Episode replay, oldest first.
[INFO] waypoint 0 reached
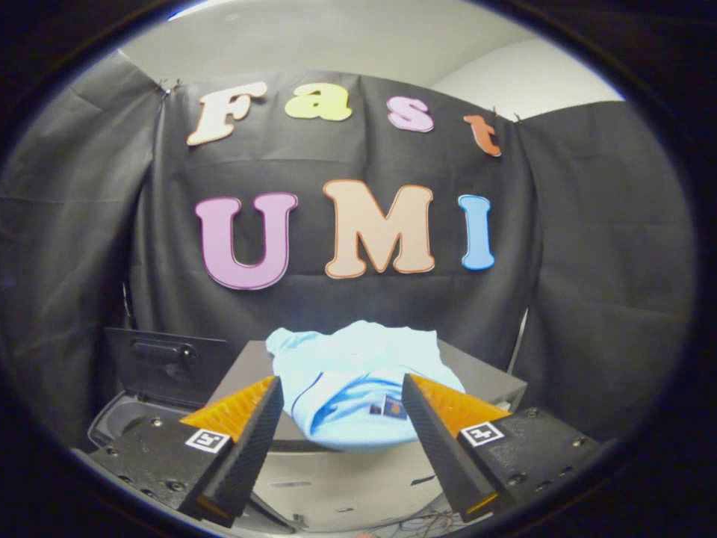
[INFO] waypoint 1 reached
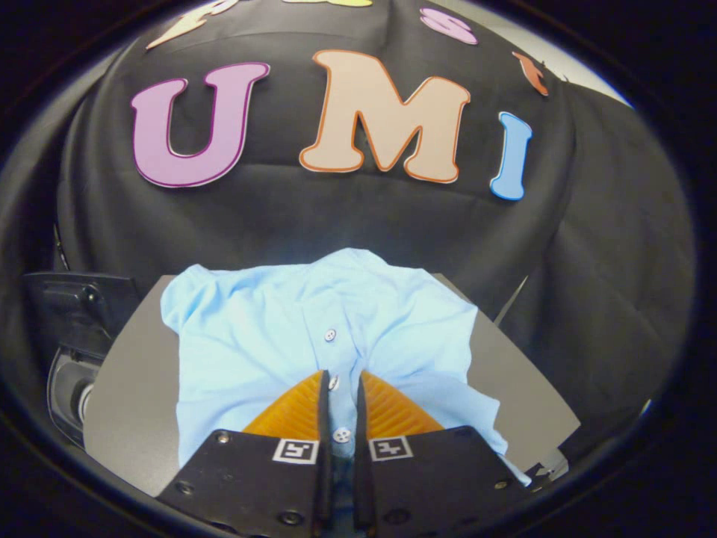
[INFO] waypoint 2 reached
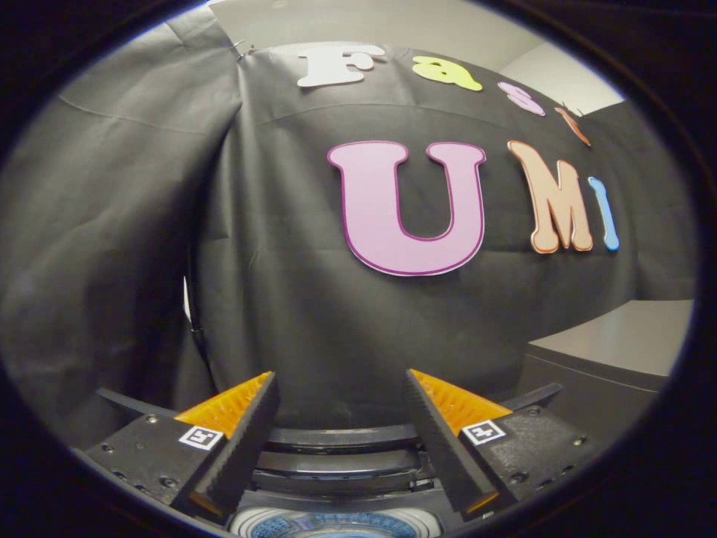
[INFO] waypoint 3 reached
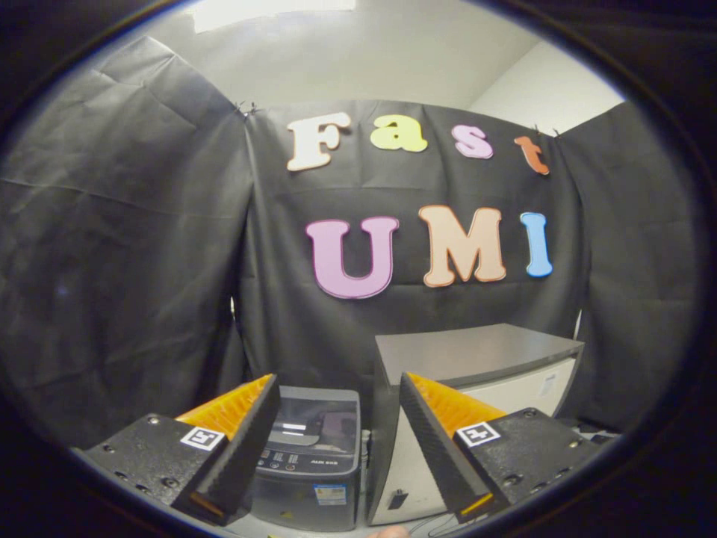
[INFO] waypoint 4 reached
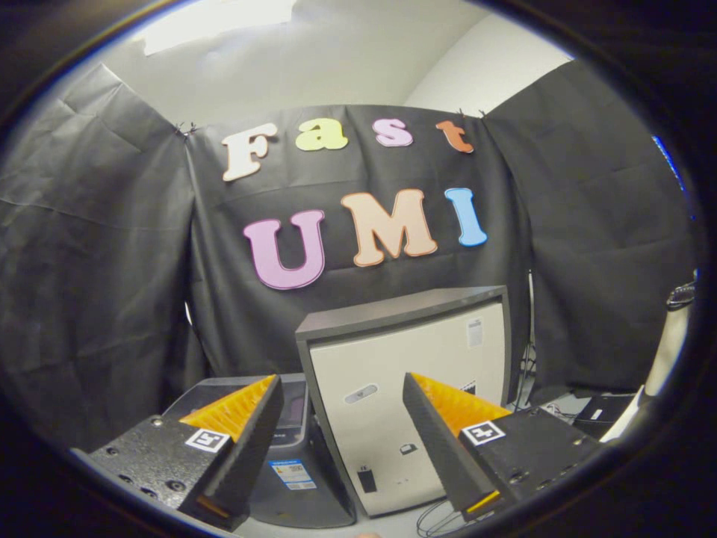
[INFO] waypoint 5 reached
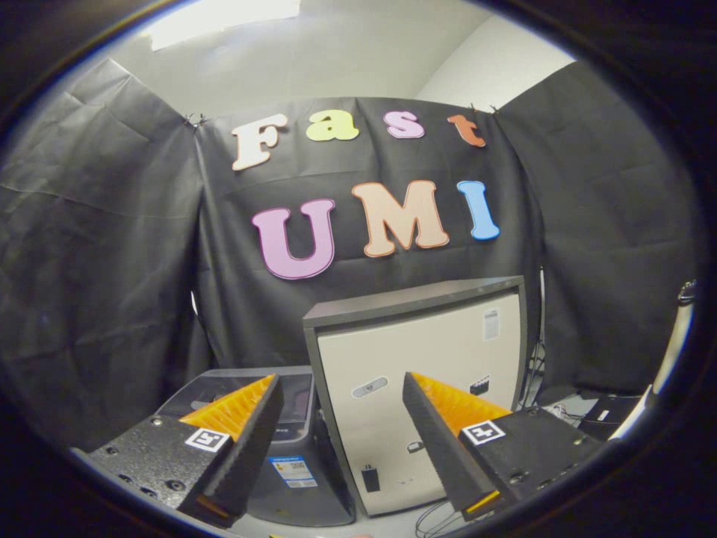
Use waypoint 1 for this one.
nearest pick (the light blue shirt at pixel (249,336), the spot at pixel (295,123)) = light blue shirt at pixel (249,336)
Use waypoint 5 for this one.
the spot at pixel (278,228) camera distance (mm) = 876
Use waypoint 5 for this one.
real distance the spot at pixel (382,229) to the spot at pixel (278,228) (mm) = 387
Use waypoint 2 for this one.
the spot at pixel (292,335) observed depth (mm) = 395
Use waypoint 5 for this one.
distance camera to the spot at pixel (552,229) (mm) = 866
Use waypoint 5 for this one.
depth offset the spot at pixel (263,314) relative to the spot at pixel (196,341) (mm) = 200
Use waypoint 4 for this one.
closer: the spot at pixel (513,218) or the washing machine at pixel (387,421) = washing machine at pixel (387,421)
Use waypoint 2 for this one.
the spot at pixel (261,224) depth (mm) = 409
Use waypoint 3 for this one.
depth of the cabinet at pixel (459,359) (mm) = 349
